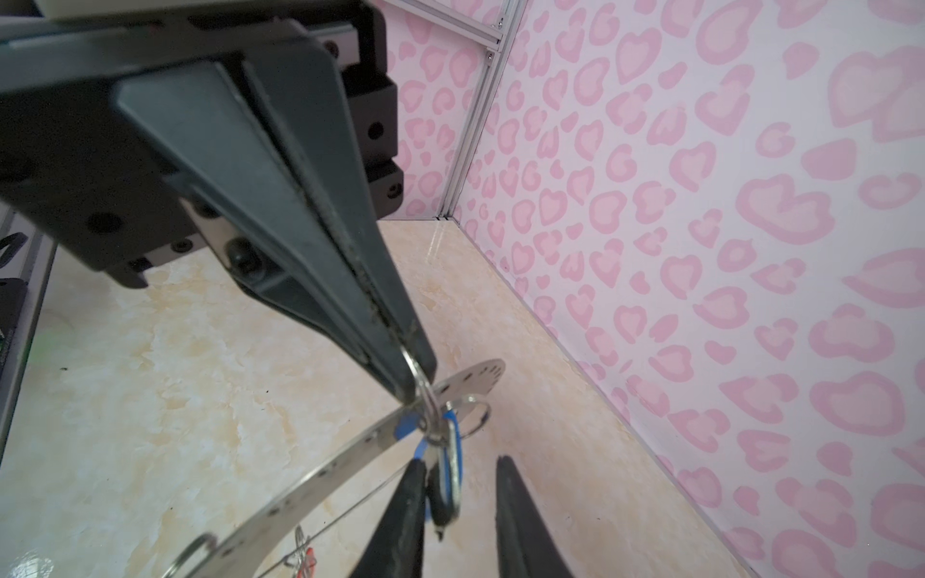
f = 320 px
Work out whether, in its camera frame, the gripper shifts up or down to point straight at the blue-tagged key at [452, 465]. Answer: up
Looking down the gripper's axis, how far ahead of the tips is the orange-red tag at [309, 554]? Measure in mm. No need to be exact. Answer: 106 millimeters
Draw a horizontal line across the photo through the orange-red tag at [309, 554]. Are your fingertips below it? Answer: no
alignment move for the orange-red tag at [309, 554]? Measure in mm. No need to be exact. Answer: left: 139 millimeters / down: 254 millimeters
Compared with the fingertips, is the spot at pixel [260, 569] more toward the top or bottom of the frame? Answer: bottom
